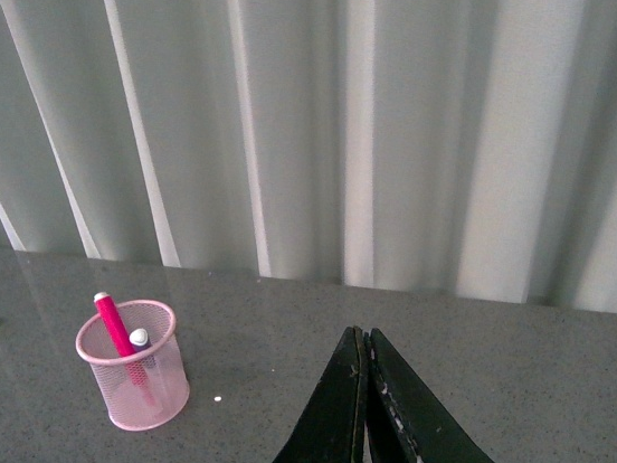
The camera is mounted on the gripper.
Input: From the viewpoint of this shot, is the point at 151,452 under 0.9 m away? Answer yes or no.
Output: Yes
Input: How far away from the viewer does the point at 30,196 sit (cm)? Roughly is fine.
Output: 74 cm
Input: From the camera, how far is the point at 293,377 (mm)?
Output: 495 mm
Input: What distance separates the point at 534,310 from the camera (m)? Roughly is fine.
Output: 0.59 m
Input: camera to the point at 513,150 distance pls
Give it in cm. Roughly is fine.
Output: 51 cm
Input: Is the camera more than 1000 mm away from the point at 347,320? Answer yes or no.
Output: No
